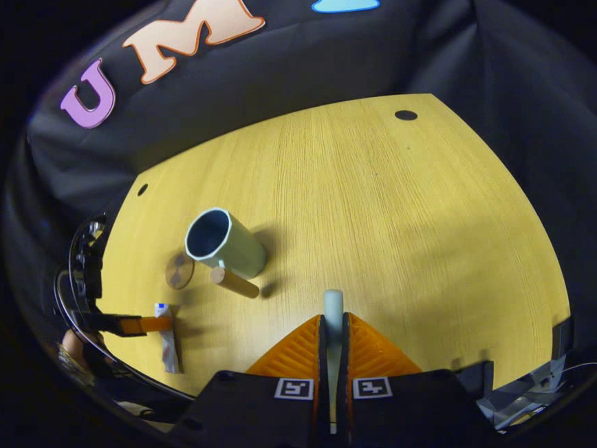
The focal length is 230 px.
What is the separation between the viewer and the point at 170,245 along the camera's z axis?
0.428 metres

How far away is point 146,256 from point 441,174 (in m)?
0.655

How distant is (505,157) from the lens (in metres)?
0.479

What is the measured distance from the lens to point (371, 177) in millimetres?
351

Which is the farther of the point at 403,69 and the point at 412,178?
the point at 403,69

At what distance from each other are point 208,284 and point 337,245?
0.233m

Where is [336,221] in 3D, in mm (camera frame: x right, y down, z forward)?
(57, -4, 326)

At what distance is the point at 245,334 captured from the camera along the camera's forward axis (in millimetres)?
277

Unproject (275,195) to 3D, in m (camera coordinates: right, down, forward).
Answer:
(-0.043, -0.058, 0.399)

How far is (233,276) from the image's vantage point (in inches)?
9.41

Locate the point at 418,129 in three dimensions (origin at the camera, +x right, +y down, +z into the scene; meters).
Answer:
(0.251, -0.237, 0.386)

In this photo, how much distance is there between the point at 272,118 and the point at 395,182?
0.452m

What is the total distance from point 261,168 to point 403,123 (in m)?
0.341

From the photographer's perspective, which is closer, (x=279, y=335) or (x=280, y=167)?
(x=279, y=335)

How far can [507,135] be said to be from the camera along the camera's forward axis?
1.372 feet

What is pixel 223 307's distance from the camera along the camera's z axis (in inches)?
12.32

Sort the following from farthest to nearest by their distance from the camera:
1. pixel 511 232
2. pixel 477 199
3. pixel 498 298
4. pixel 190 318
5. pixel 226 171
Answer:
1. pixel 226 171
2. pixel 190 318
3. pixel 477 199
4. pixel 511 232
5. pixel 498 298

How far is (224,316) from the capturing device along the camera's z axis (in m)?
0.304

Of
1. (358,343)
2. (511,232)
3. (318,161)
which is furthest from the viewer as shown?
(318,161)

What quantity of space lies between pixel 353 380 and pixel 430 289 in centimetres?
21.8

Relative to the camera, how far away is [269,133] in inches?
21.28

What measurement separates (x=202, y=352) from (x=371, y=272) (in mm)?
308
